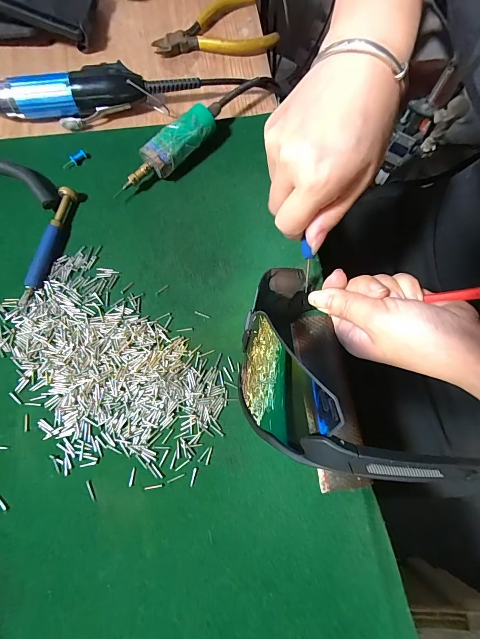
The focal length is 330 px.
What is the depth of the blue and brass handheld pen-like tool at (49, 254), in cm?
26.3
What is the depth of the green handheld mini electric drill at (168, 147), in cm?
27.7
